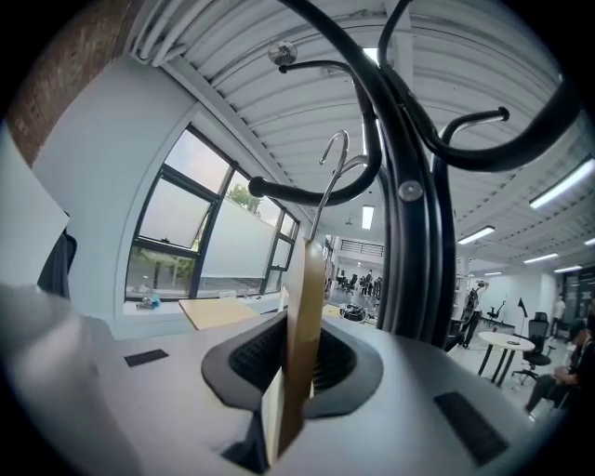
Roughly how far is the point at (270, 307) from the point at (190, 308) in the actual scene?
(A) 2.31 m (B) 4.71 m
A

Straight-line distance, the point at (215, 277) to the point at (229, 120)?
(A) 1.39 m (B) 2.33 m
B

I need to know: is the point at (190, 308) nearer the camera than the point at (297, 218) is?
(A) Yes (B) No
A

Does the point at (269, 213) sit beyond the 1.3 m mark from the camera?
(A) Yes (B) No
A

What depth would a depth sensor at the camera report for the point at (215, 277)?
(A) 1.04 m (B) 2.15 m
B

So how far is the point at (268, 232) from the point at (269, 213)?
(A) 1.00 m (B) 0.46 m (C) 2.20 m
B

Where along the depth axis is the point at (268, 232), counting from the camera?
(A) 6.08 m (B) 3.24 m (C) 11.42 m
B

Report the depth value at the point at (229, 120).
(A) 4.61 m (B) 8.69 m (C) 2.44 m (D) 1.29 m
D

